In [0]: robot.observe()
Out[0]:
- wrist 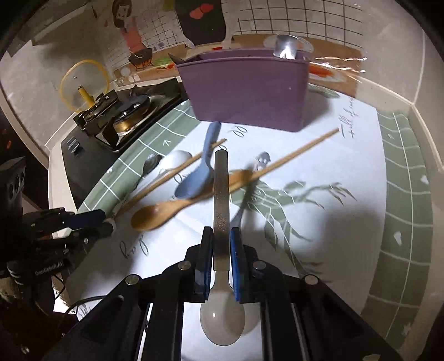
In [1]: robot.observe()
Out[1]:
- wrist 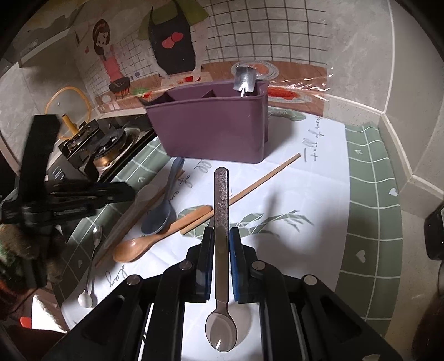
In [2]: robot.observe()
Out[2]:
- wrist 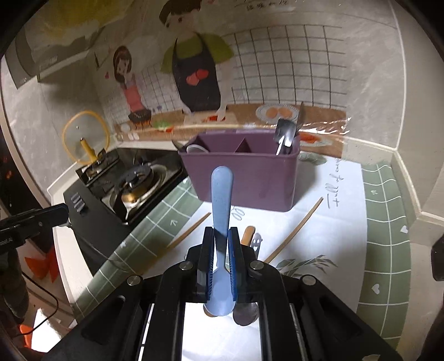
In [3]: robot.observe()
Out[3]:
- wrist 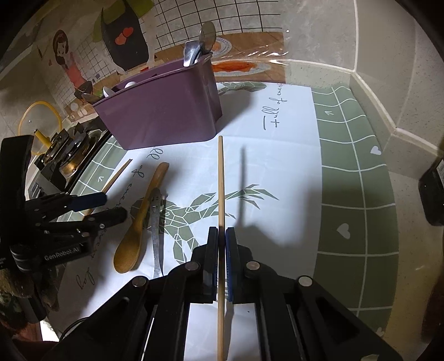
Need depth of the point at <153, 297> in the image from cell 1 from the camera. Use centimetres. 6.3 centimetres.
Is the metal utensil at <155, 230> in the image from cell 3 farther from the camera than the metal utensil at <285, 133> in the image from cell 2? No.
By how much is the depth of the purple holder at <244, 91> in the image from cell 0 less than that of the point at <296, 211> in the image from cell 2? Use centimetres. 6.4 centimetres.
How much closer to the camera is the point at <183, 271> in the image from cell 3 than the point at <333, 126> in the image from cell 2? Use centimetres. 23.1 centimetres.
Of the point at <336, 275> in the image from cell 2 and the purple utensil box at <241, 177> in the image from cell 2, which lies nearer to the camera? The point at <336, 275> in the image from cell 2.
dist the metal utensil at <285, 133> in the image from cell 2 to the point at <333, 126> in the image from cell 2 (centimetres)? 17.6 centimetres.
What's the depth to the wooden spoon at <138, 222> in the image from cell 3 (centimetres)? 16.8 centimetres.
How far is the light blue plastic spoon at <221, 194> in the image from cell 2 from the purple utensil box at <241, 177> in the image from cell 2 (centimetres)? 14.8 centimetres.
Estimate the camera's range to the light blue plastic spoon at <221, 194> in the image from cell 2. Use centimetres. 10.9 centimetres.
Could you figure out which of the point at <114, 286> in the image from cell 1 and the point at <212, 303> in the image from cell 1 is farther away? The point at <114, 286> in the image from cell 1.
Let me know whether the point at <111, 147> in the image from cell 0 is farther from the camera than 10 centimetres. Yes.
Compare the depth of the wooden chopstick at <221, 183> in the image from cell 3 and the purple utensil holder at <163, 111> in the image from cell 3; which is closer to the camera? The wooden chopstick.
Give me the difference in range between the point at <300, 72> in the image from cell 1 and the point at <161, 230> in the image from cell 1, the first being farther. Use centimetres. 7.0 centimetres.
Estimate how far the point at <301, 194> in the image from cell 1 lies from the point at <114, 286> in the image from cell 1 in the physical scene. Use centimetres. 27.3 centimetres.
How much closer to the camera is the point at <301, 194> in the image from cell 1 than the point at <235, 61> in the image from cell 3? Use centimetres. 7.8 centimetres.
